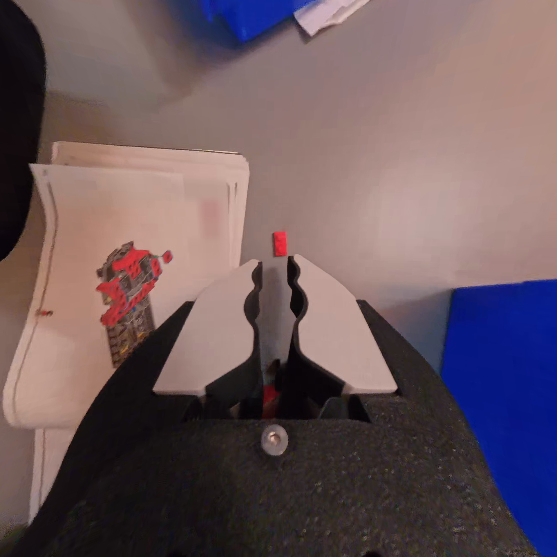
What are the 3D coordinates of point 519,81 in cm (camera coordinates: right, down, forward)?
(16.7, -13.7, 16.2)

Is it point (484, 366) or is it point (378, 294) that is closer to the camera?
point (484, 366)

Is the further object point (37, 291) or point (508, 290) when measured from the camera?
point (37, 291)

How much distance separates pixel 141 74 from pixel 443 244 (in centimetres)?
24.0

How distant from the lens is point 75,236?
0.510ft

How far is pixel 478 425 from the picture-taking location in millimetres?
123

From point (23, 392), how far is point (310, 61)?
11.08 inches

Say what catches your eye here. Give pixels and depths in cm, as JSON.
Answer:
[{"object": "blue bin", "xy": [506, 392], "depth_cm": 11.0}, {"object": "small red plate", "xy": [280, 243], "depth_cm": 16.0}, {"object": "open instruction booklet", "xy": [135, 271], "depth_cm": 15.5}]

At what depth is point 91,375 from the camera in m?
0.15

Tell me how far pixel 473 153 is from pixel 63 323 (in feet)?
0.98

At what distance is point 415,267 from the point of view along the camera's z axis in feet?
0.54

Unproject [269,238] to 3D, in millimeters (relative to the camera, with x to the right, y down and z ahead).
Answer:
(-6, -28, 162)

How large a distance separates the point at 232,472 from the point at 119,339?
0.14 metres

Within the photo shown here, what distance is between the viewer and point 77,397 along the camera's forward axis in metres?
0.14

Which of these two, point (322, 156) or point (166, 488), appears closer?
point (166, 488)

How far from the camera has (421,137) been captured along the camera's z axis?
0.16m

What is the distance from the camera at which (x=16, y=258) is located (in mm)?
160

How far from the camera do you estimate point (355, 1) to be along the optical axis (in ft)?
0.52
